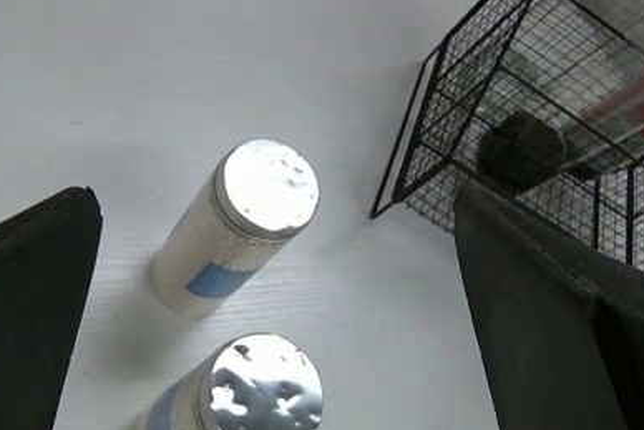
Query: What's the remaining forward stroke to the silver-lidded jar at (256, 201)? Report lengths in metres.
Result: 0.104
Query: Looking at this frame, should the TCP go left to align with the silver-lidded jar at (256, 201)?
Result: yes
